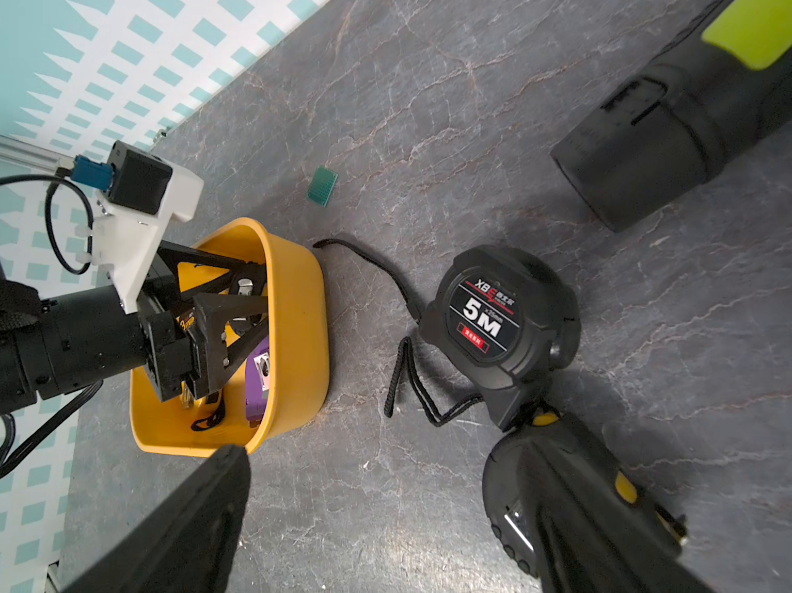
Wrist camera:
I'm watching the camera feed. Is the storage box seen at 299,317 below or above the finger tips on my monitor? above
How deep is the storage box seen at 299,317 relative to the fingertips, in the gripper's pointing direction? ~0.155 m
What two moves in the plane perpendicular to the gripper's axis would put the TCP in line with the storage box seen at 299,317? left by 0.064 m / down by 0.055 m
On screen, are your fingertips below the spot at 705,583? no
